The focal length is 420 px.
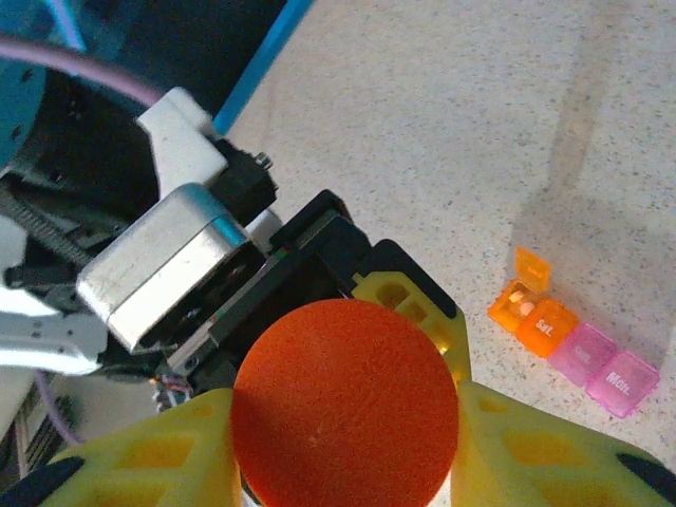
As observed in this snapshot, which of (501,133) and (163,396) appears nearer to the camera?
(501,133)

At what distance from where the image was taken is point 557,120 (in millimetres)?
358

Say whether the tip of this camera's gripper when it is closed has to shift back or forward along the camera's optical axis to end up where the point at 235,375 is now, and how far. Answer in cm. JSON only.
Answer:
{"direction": "forward", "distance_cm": 5.8}

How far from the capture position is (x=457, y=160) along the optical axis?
1.336 feet

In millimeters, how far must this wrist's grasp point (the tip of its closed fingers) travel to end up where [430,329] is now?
66

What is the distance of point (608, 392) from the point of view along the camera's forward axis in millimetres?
272

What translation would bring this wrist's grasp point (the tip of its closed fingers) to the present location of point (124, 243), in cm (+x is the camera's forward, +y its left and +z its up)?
(0.8, 5.4, 3.8)

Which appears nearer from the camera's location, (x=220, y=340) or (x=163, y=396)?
(x=220, y=340)

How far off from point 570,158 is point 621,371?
0.174 m

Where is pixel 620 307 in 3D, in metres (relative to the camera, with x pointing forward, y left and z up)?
(0.300, -0.206, -0.037)

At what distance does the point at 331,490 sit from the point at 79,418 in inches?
32.89

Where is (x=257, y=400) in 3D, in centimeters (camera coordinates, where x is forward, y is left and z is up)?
(8.4, 1.7, -2.9)

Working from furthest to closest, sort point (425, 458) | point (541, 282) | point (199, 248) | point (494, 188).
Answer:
point (494, 188) → point (541, 282) → point (199, 248) → point (425, 458)

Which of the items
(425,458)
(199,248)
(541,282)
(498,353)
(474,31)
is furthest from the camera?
(474,31)

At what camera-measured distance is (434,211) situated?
409 mm

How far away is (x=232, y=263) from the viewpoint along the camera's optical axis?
0.110m

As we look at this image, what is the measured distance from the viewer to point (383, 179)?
0.455 meters

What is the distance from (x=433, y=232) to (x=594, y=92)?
7.03 inches

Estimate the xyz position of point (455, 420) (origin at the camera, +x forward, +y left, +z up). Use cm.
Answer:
(8.3, -2.3, -3.3)

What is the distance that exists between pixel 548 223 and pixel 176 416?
0.341 metres

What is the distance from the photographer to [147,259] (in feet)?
0.330

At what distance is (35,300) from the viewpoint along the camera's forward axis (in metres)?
0.240

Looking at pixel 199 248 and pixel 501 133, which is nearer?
pixel 199 248

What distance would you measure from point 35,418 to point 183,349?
2.860 ft

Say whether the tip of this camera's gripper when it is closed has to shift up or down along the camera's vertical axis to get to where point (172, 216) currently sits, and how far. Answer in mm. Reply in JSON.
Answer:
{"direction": "up", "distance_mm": 45}

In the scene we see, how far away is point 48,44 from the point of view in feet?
0.408

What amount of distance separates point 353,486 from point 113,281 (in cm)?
7.2
